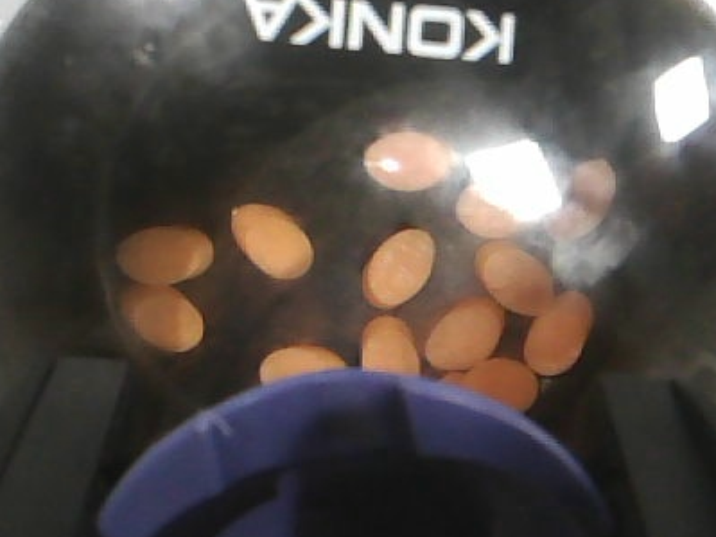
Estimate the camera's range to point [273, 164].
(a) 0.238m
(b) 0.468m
a
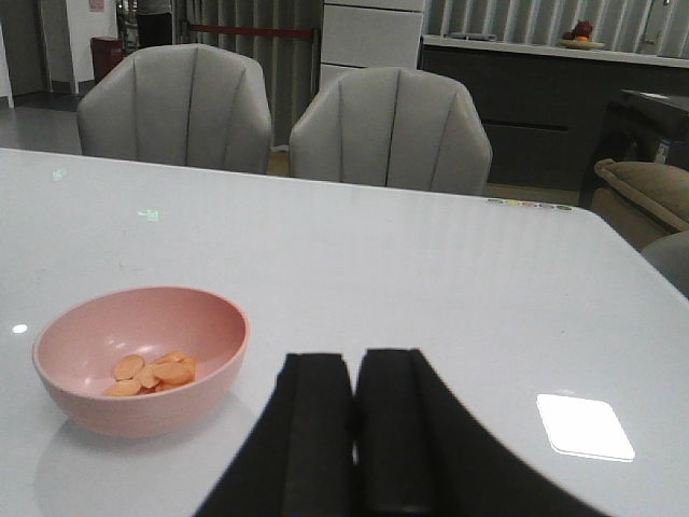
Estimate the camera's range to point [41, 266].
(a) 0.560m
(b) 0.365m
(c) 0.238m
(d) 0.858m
a
